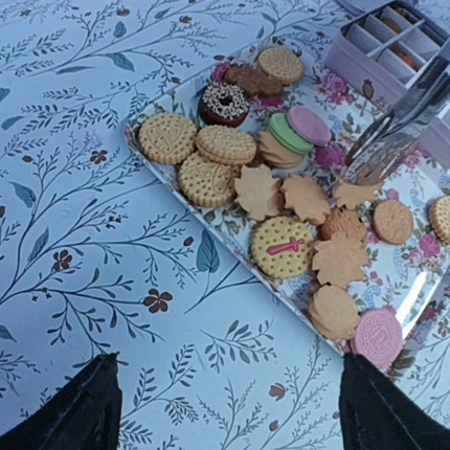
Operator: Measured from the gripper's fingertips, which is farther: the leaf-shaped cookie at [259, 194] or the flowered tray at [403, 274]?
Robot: flowered tray
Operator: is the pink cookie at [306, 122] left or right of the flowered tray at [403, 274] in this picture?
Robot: left
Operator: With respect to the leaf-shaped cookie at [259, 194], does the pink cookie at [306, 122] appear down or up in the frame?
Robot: up
